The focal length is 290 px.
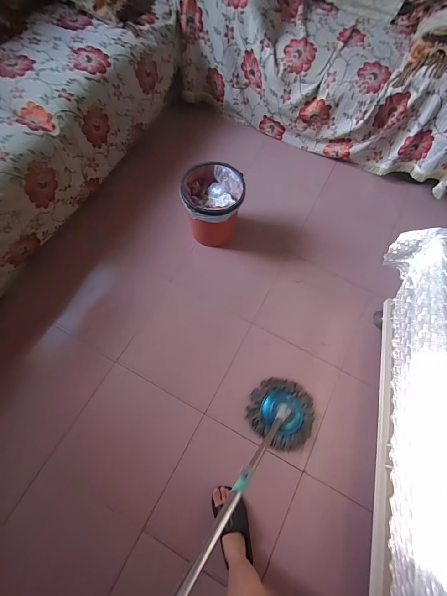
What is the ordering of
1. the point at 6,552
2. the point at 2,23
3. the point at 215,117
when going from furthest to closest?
the point at 215,117 → the point at 2,23 → the point at 6,552

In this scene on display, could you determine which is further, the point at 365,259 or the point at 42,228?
the point at 365,259

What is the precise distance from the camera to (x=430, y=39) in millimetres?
1180

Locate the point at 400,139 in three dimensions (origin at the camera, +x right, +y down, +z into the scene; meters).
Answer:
(0.869, -0.775, 1.426)

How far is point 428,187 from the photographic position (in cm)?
150.0

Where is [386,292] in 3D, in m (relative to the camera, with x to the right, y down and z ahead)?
(0.738, -0.024, 1.317)

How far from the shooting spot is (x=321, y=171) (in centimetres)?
164.8

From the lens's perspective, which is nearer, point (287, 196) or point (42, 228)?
point (42, 228)

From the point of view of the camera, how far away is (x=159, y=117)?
1.73m

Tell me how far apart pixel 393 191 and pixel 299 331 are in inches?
36.79

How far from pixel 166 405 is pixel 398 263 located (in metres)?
1.07

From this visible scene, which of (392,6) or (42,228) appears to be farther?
(392,6)

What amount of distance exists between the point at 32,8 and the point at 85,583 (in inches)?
97.31

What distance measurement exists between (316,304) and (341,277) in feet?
0.64

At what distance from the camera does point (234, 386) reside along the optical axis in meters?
1.22

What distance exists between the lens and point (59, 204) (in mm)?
1270

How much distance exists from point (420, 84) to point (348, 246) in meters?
0.71

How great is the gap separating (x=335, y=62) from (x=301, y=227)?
74.3cm

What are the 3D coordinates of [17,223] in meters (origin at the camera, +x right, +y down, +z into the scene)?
(-0.797, -0.286, 1.123)

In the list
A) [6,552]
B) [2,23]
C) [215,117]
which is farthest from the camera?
[215,117]

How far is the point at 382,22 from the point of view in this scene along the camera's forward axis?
4.744 feet

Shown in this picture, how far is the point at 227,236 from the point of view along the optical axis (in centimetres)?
140.1

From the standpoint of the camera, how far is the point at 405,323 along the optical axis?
0.94m
